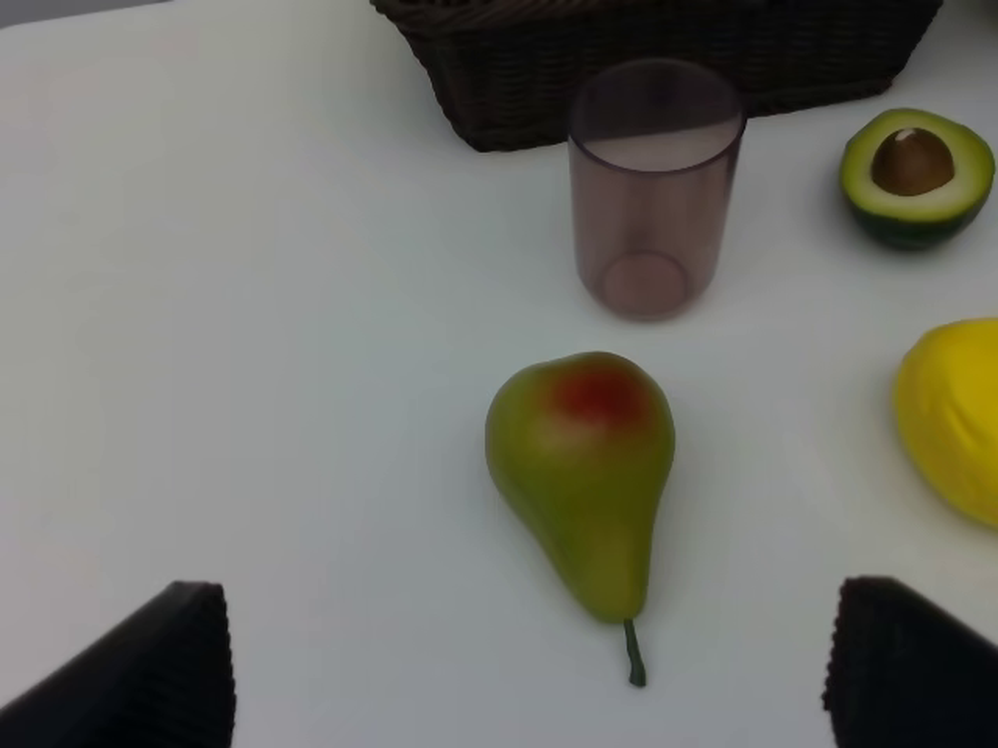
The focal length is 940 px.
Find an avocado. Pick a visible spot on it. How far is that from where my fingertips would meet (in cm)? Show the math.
Where the fingertips would meet: at (534, 610), depth ≈ 12.4 cm
Avocado: at (916, 175), depth ≈ 41.6 cm
Ahead = object depth − fingertip depth = 41.6 − 12.4 = 29.2 cm
Right of the fingertips ≈ 17.4 cm
Down from the fingertips ≈ -12.0 cm
Distance = √(ahead² + right² + down²) = √(29.2² + 17.4² + (-12.0)²) = 36.0 cm
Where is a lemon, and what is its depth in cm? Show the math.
Location: (947, 374)
Edges: (945, 326), (945, 501)
Apparent size = 501 − 326 = 175 px
Physical size ≈ 6.7 cm
Distance from the camera = focal length × physical size ÷ apparent size = 940 × 6.7 ÷ 175 = 36.0 cm
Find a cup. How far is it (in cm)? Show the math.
Location: (657, 125)
Edges: (618, 314), (670, 59)
Apparent size = √((670 − 618)² + (314 − 59)²) = 260 px
Physical size ≈ 11.0 cm
Distance from the camera = focal length × physical size ÷ apparent size = 940 × 11.0 ÷ 260 = 39.8 cm
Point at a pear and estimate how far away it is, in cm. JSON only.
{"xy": [580, 432], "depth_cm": 33.5}
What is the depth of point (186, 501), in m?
0.39
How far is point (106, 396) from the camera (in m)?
0.42
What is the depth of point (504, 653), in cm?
35.0
